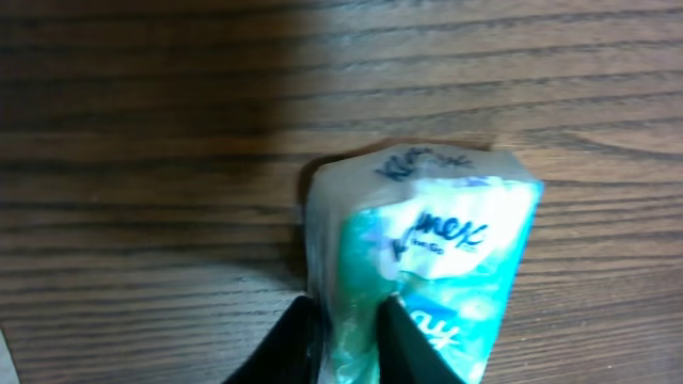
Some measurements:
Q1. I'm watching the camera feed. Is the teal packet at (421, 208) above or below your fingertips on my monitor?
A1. Above.

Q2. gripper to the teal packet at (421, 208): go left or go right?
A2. Right.

